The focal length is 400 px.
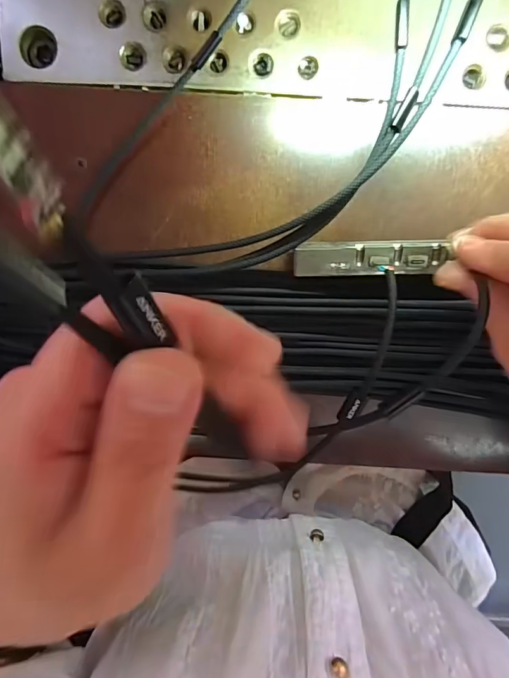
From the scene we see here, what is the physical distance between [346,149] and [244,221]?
73 millimetres

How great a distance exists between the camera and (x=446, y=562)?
363 mm

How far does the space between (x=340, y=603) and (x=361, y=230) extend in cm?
21.2

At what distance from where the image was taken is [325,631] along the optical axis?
200mm

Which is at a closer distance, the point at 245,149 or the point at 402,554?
the point at 245,149

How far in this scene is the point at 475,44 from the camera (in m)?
0.228

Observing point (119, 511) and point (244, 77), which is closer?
point (119, 511)

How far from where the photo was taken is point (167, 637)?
0.206 metres

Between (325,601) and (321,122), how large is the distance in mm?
268

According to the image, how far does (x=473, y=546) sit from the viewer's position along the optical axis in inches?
14.87

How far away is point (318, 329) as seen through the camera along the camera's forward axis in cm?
24.1

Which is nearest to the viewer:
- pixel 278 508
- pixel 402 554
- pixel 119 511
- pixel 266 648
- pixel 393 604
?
pixel 119 511

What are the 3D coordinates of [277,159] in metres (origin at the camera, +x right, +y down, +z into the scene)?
(0.014, -0.107, 0.239)

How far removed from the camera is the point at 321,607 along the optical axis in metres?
0.209

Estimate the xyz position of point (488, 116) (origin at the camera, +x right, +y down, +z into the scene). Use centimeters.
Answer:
(13.7, -13.1, 23.5)

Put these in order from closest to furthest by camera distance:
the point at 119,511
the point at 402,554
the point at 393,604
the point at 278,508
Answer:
the point at 119,511 < the point at 393,604 < the point at 402,554 < the point at 278,508

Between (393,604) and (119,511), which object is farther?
(393,604)

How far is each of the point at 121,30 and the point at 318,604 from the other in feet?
1.095

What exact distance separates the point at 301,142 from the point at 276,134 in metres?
0.015

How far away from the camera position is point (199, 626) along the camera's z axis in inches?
8.35

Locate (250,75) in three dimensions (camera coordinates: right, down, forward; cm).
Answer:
(-0.2, -15.2, 23.2)

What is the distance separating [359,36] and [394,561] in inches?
12.51

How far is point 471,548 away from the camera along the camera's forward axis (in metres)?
0.376
